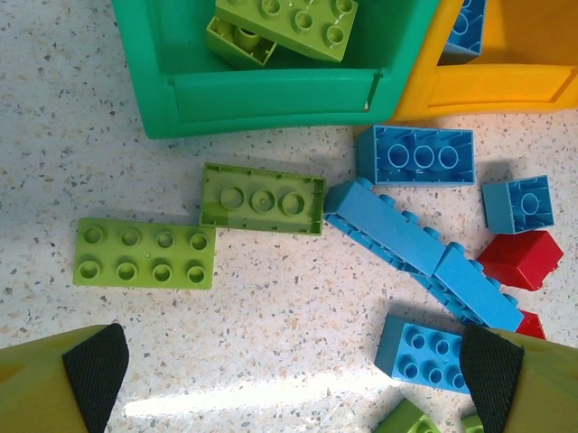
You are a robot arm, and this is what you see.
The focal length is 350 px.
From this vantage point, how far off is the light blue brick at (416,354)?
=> The depth is 19.5cm.
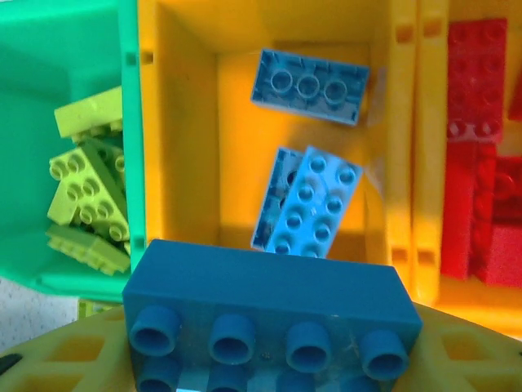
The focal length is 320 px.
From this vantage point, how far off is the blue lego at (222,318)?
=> The depth is 6.5cm.
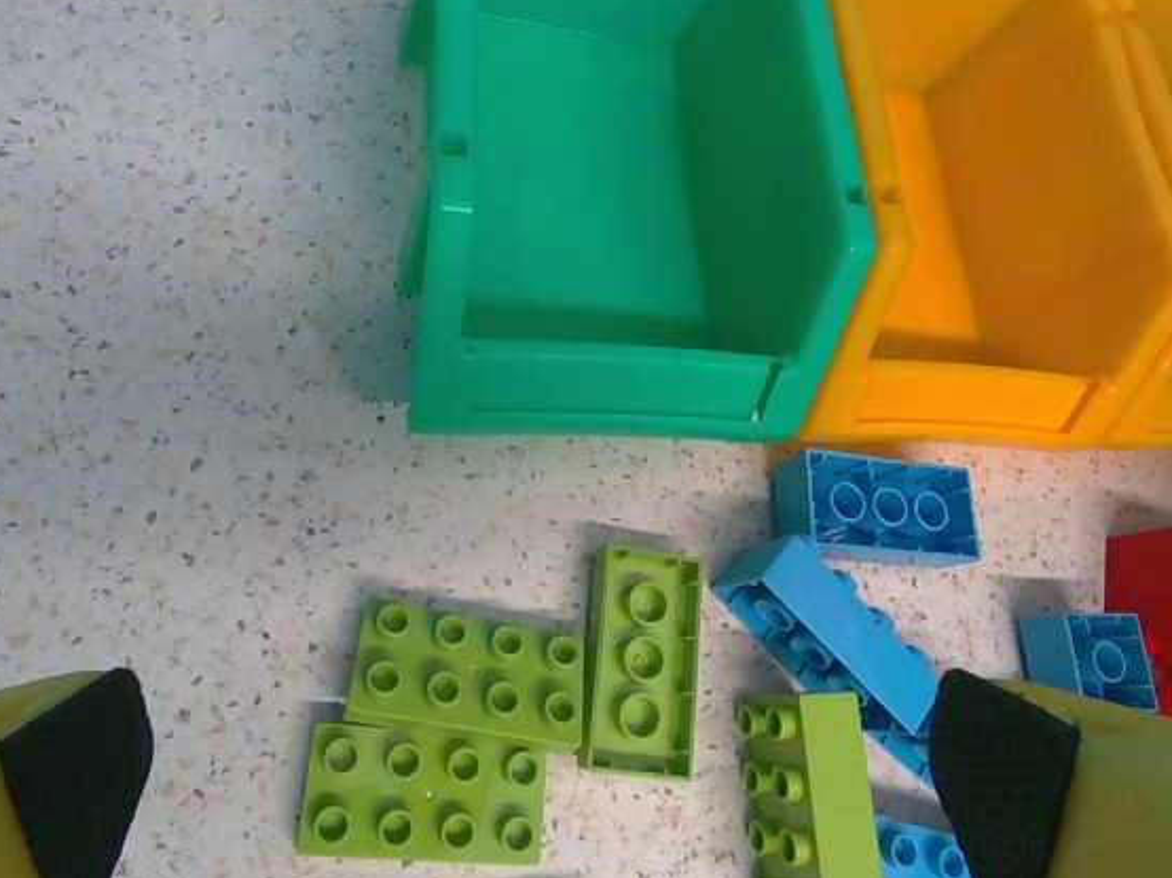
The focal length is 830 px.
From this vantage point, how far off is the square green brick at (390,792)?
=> The depth is 21.2cm.
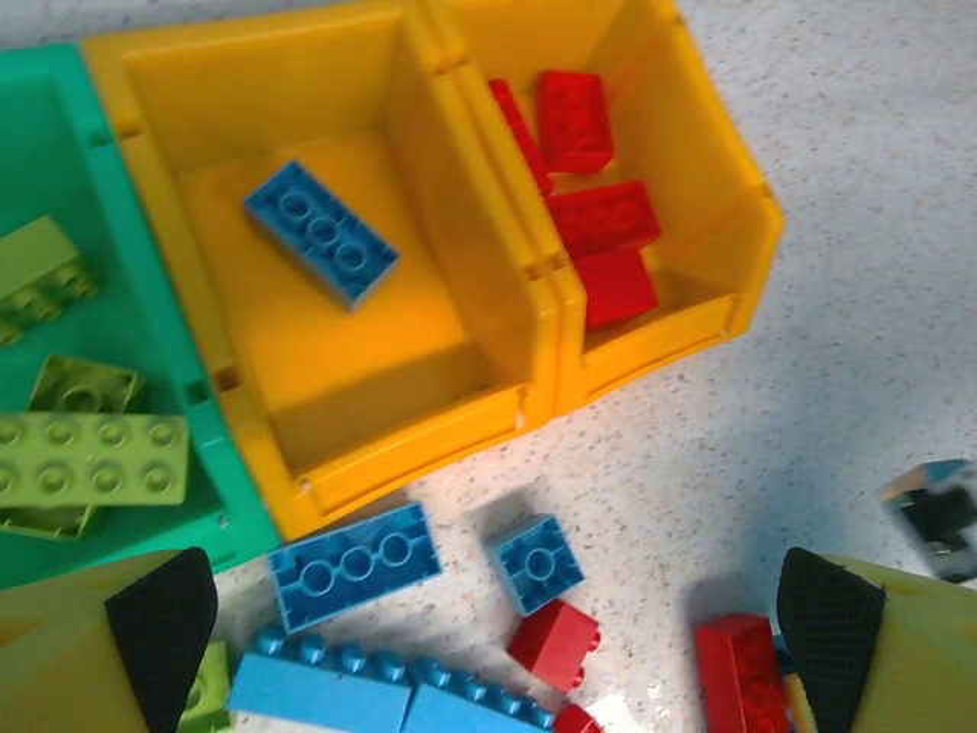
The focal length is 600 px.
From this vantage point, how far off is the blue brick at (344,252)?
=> The depth is 26.2cm.
